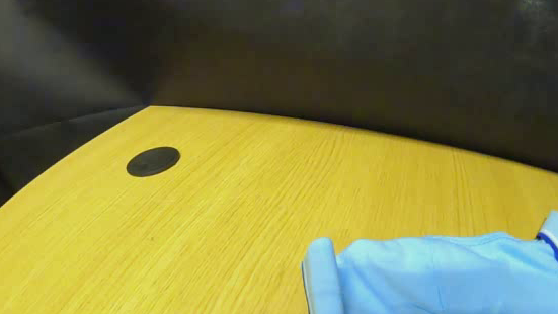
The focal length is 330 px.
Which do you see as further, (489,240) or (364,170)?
(364,170)

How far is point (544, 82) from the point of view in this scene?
0.697ft

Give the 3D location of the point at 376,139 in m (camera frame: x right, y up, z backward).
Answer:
(0.092, 0.021, -0.303)

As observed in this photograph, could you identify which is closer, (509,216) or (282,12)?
(509,216)

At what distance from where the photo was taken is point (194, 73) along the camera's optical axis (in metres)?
0.348

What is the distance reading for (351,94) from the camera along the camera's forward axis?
0.303 meters

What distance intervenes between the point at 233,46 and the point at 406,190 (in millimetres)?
228

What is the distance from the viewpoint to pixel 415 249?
0.559ft

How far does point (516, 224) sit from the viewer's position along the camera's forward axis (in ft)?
0.611

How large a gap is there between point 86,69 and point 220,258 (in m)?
0.367

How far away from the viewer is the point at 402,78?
0.895ft

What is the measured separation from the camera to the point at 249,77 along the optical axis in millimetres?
330

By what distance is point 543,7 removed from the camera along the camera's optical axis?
175 mm

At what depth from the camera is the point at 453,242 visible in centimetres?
17.6

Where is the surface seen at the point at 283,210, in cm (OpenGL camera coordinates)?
(0.2, -4.0, -21.6)

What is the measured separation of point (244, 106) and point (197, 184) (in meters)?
0.141

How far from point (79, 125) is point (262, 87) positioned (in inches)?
11.30

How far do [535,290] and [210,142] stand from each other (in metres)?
0.304

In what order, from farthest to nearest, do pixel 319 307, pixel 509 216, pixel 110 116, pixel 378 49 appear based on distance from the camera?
1. pixel 110 116
2. pixel 378 49
3. pixel 509 216
4. pixel 319 307

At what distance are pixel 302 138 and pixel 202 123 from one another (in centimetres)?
12.1

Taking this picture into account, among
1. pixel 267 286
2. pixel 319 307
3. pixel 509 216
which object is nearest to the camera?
pixel 319 307

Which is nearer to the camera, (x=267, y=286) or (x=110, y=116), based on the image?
(x=267, y=286)

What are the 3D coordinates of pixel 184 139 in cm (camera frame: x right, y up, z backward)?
(-9.7, 2.3, -32.5)
